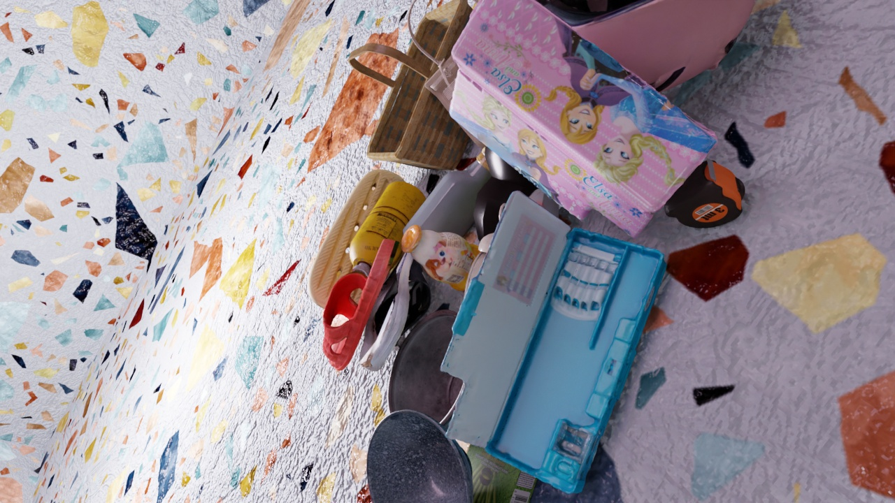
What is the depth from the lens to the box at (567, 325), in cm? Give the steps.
Edges: (589, 231), (497, 459)
Physical size across the view ≈ 22.4 cm
Apparent size = √((589 - 497)² + (459 - 231)²) = 246 px
Focal length ≈ 640 px
Depth = focal length × physical size / apparent size = 640 × 22.4 / 246 = 58.3 cm
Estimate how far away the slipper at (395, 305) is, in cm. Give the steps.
Edges: (423, 269), (363, 367)
Physical size across the view ≈ 15.0 cm
Apparent size = √((423 - 363)² + (367 - 269)²) = 115 px
Depth = focal length × physical size / apparent size = 640 × 15.0 / 115 = 83.5 cm
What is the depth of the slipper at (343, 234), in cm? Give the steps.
Edges: (386, 169), (311, 298)
Physical size across the view ≈ 23.4 cm
Apparent size = √((386 - 311)² + (298 - 169)²) = 149 px
Depth = focal length × physical size / apparent size = 640 × 23.4 / 149 = 100.5 cm
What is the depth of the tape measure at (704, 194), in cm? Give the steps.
Edges: (731, 171), (683, 224)
Physical size across the view ≈ 6.1 cm
Apparent size = √((731 - 683)² + (224 - 171)²) = 72 px
Depth = focal length × physical size / apparent size = 640 × 6.1 / 72 = 54.2 cm
